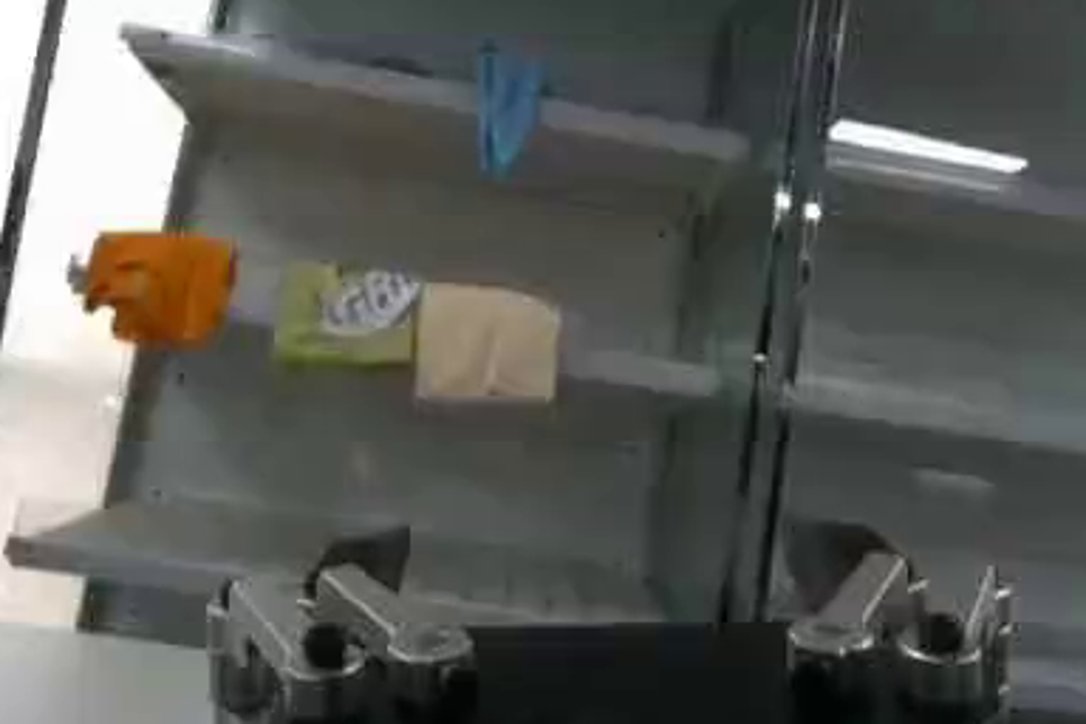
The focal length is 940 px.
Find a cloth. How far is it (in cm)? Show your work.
Location: (490, 329)
Endpoints: (417, 342), (558, 342)
Span in pixels = 558 - 417 = 141 px
Physical span ≈ 18.9 cm
Distance = focal length * physical span / span in pixels = 940 * 18.9 / 141 = 126.0 cm
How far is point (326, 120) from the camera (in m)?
1.458
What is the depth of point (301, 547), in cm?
139.6
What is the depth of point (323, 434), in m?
1.599
